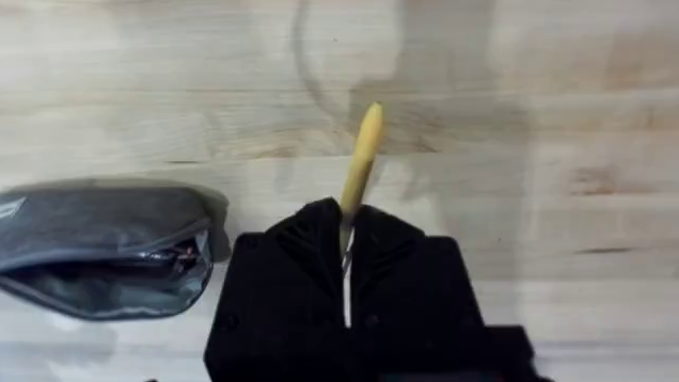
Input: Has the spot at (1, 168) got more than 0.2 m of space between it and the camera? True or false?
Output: true
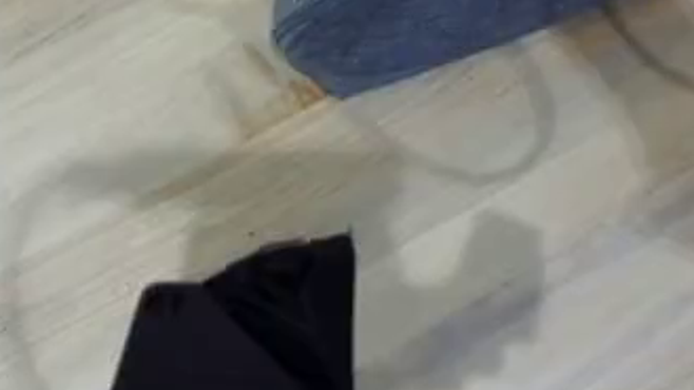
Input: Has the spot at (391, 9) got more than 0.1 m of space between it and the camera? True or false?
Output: true
